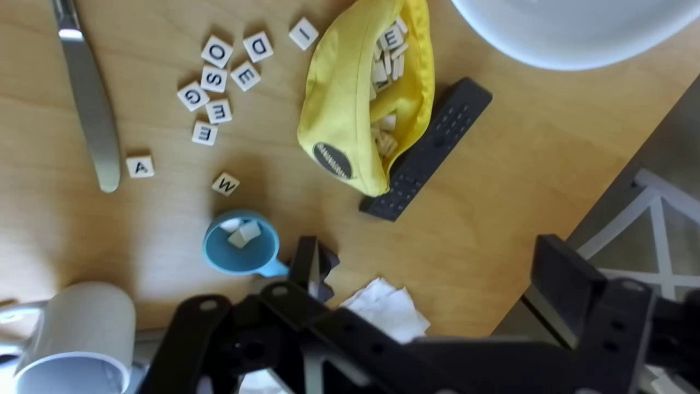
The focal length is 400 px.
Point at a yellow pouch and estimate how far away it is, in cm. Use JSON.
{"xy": [339, 111], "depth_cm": 33.4}
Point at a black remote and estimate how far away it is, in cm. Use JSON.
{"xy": [465, 100], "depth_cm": 39.2}
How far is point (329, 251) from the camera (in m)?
0.474
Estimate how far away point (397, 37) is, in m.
0.340
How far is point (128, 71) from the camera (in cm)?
31.0
